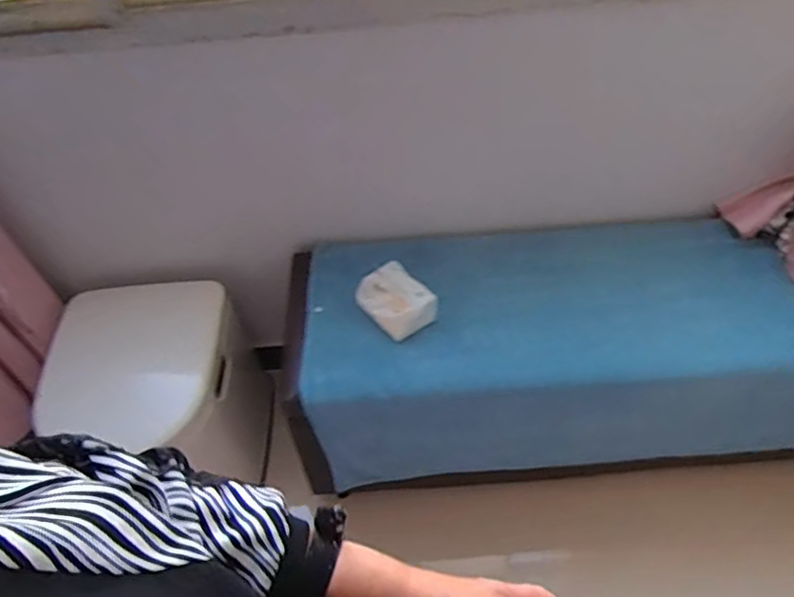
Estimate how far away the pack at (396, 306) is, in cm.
120.0
